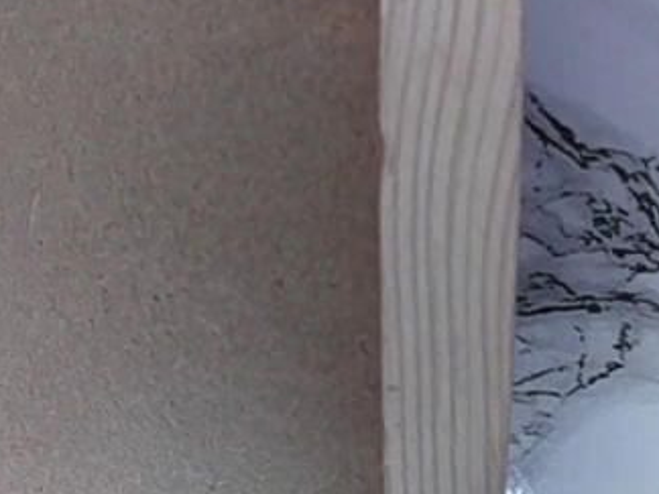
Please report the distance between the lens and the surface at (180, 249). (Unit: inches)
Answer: I'd say 4.7in.
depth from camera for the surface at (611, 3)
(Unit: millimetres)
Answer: 114mm.
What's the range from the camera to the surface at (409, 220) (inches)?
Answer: About 3.1in from the camera.
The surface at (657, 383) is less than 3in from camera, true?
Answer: Nope
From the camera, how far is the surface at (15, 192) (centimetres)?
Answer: It's about 11.9cm away.
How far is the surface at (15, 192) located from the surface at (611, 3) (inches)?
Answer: I'd say 4.4in.
